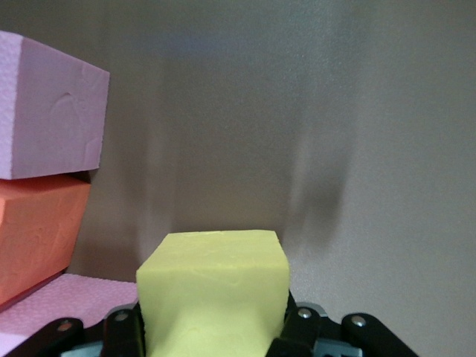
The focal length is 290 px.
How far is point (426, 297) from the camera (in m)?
0.169
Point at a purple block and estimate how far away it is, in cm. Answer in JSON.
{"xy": [53, 94], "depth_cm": 13.4}
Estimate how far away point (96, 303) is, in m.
0.161
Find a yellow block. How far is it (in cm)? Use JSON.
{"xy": [213, 288], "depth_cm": 11.4}
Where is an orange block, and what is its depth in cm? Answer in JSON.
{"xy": [42, 208], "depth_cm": 14.5}
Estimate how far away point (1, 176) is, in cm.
11.8
